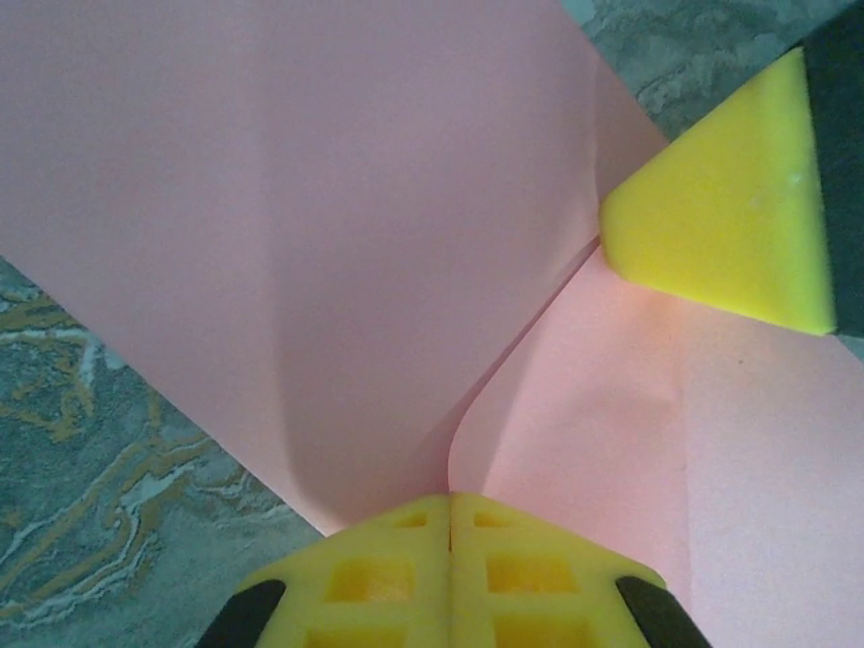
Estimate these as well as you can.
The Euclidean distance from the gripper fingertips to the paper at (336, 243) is 52 mm.
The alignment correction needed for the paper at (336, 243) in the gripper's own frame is 19 mm left and 45 mm up.
